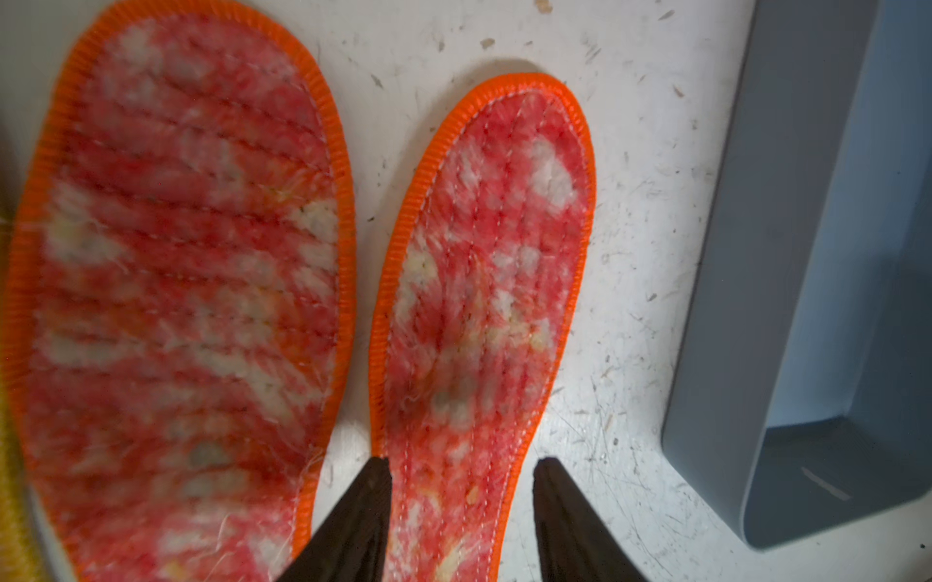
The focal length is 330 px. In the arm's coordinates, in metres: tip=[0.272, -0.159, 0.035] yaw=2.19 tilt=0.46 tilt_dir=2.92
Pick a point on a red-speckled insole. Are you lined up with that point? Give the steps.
Red-speckled insole: pixel (484, 282)
Where the gripper would land: (443, 429)
Gap right in the image ≈ 0.015 m
Gap up in the image ≈ 0.048 m
Image right, in the arm's axes = (cos(yaw), sin(yaw)) = (cos(2.19), sin(2.19)) = (-0.580, 0.814)
Image up, in the arm's axes = (-sin(yaw), cos(yaw)) = (-0.814, -0.580)
Move = gap right · image right + gap up · image up = 0.015 · (-0.580, 0.814) + 0.048 · (-0.814, -0.580) = (-0.048, -0.016) m
New position = tip + move = (0.272, -0.159) + (-0.048, -0.016) = (0.224, -0.175) m
Distance to move = √((-0.048)² + (-0.016)²) = 0.051 m
Lined up (within 0.02 m)? 0.051 ≥ 0.02, so no
